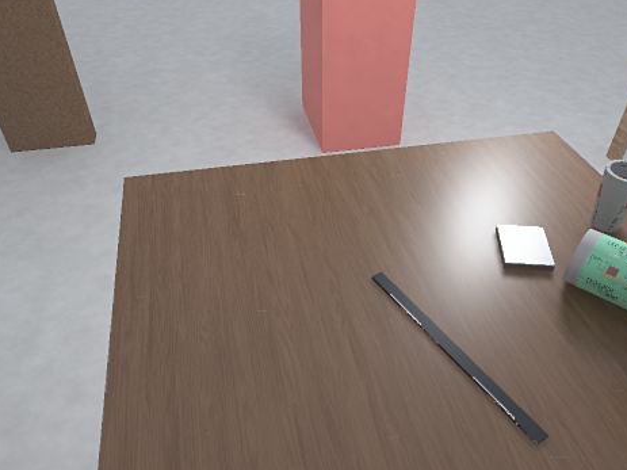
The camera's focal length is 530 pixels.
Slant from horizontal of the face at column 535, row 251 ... 0°
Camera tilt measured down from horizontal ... 39°
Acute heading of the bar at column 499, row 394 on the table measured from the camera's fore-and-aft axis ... 30°
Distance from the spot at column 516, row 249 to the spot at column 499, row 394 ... 22.4 centimetres
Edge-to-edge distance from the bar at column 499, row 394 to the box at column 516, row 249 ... 13.6 centimetres
